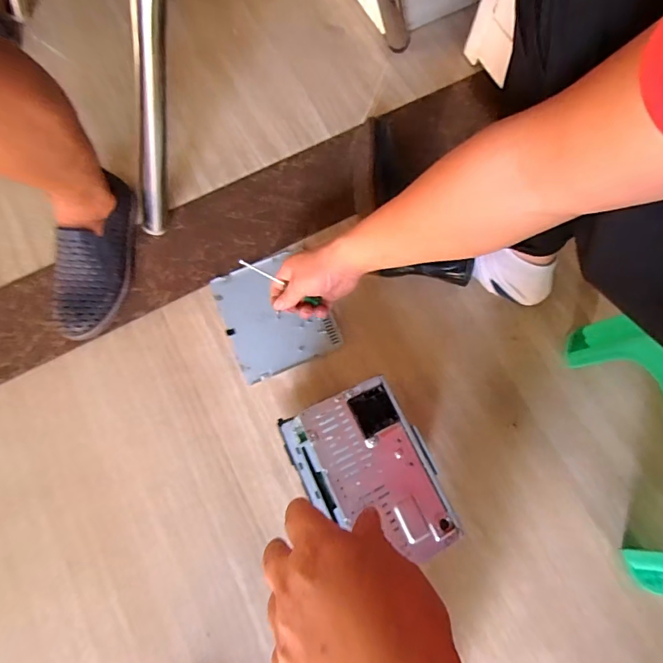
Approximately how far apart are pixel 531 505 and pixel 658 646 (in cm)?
20.3

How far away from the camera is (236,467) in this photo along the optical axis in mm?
628

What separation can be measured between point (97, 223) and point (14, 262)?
0.199 m

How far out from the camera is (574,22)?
308mm

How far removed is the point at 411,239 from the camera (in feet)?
1.470

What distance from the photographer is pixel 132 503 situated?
2.007ft

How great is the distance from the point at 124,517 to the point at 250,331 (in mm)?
308

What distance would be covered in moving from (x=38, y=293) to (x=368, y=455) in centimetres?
58.5

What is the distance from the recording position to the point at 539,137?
314 millimetres

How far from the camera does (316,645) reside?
196mm

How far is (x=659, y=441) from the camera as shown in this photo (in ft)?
2.145

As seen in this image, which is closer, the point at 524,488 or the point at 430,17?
the point at 524,488

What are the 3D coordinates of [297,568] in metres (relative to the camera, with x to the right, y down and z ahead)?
(-0.017, 0.119, 0.224)

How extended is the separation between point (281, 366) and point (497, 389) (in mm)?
321

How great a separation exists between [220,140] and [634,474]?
0.838 m

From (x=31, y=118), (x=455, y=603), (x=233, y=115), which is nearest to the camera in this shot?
(x=31, y=118)

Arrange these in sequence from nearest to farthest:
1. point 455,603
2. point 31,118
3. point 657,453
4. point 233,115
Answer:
point 31,118, point 455,603, point 657,453, point 233,115

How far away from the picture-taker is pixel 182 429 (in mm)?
638

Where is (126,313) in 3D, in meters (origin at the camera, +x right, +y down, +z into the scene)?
(-0.315, -0.028, 0.683)

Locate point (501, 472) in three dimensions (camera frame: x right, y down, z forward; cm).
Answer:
(23.7, 19.7, 62.2)

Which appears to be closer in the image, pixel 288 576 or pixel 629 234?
pixel 288 576

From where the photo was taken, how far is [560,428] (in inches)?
25.69
